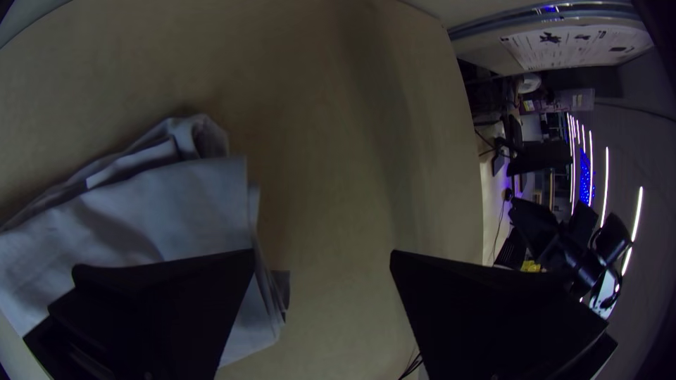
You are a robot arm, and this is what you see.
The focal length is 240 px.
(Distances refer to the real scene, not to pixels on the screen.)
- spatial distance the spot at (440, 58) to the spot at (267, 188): 47.5 centimeters
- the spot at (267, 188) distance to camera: 23.2 centimeters
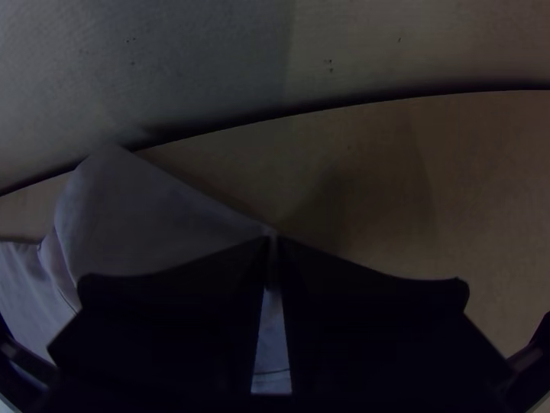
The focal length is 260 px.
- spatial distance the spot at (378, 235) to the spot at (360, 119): 5.6 centimeters
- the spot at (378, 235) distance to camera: 10.8 centimeters
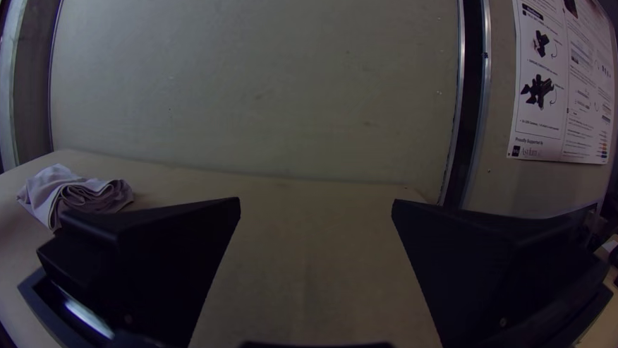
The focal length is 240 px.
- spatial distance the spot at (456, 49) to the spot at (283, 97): 46.0 centimeters
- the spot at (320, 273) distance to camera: 27.7 centimeters
